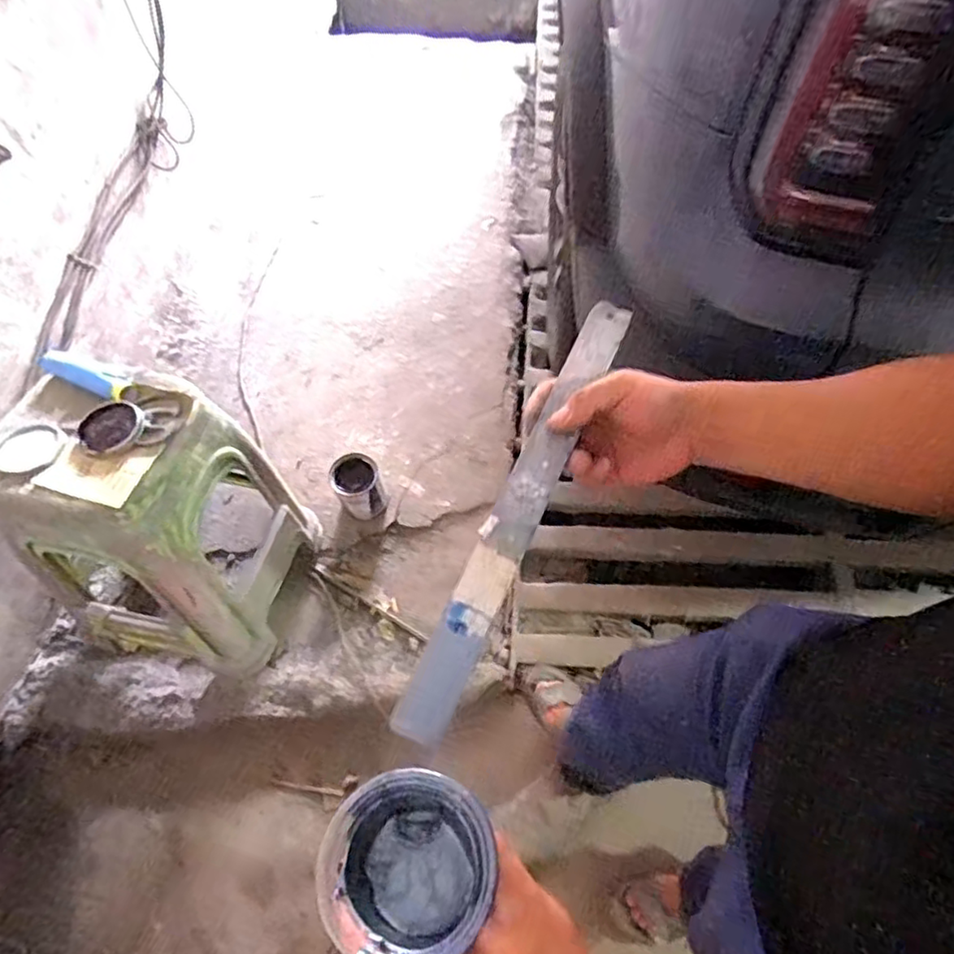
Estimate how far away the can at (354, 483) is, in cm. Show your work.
Opposite edges: (348, 453), (366, 521)
Physical span ≈ 16.5 cm
Span in pixels = √((366 - 348)² + (521 - 453)²) = 70 px
Focal length ≈ 620 px
Distance = focal length · physical span / span in pixels = 620 · 16.5 / 70 = 146.1 cm
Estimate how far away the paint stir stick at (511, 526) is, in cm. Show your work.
Opposite edges: (617, 306), (410, 743)
Physical span ≈ 32.9 cm
Span in pixels = √((617 - 410)² + (743 - 306)²) = 484 px
Distance = focal length · physical span / span in pixels = 620 · 32.9 / 484 = 42.1 cm
